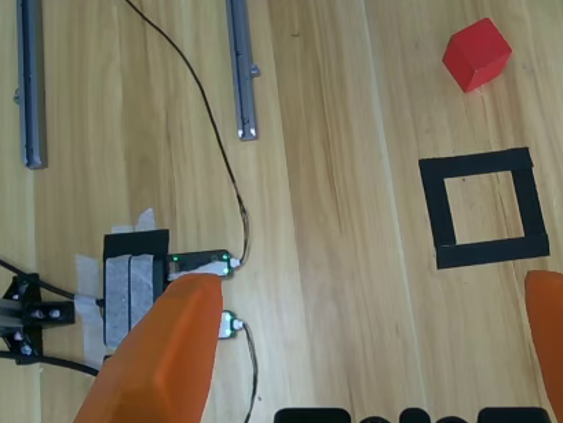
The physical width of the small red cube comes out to 52 mm.
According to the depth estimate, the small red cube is 467 mm from the camera.
